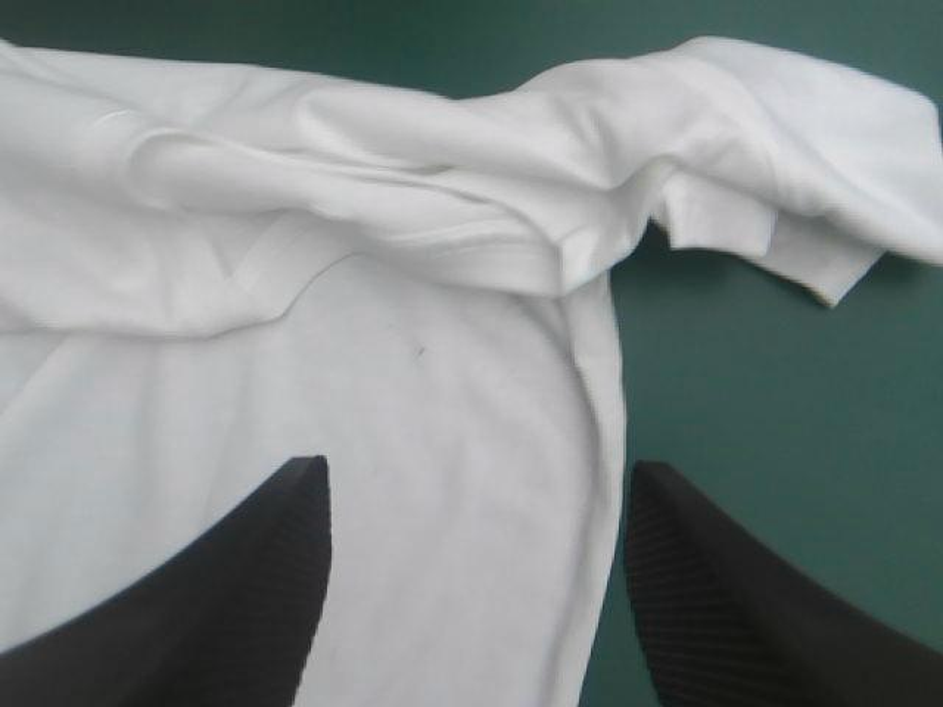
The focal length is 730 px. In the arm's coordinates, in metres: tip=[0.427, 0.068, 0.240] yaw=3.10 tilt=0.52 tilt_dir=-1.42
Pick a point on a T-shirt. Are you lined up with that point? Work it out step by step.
T-shirt: pixel (267, 265)
Going straight down, the gripper lands at: (515, 466)
Offset right in the picture ~ -0.101 m
Offset up in the picture ~ 0.077 m
Picture right, in the arm's axes = (cos(yaw), sin(yaw)) = (cos(3.10), sin(3.10)) = (-0.999, 0.042)
Picture up, in the arm's axes = (-sin(yaw), cos(yaw)) = (-0.042, -0.999)
Move = offset right * picture right + offset up * picture up = -0.101 * (-0.999, 0.042) + 0.077 * (-0.042, -0.999) = (0.098, -0.081) m
Goal = tip + move = (0.427, 0.068) + (0.098, -0.081) = (0.525, -0.013) m
Length of the move = sqrt(0.098**2 + (-0.081)**2) = 0.127 m
Lined up (within 0.02 m)? 0.127 >= 0.02, so no
